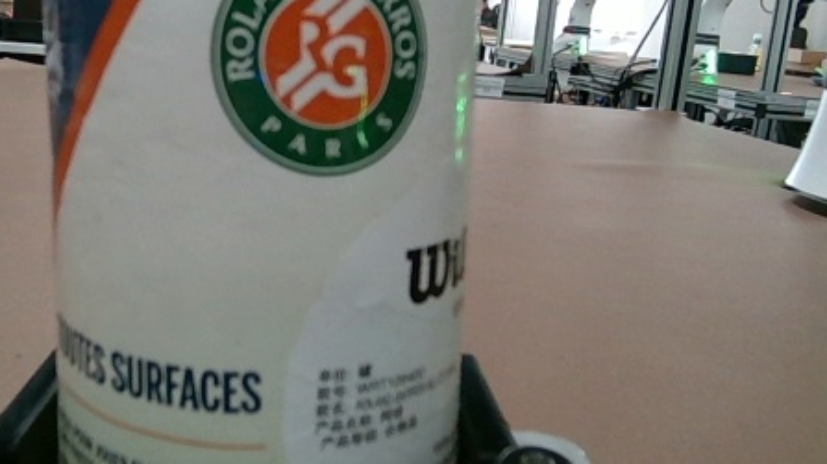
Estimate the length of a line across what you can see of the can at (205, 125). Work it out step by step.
Real size ≈ 6.4 cm
Edge pixels: (54, 125), (467, 125)
Apparent size = 467 - 54 = 413 px
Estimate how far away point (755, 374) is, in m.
0.286
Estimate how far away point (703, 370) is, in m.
0.287
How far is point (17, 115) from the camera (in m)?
0.739
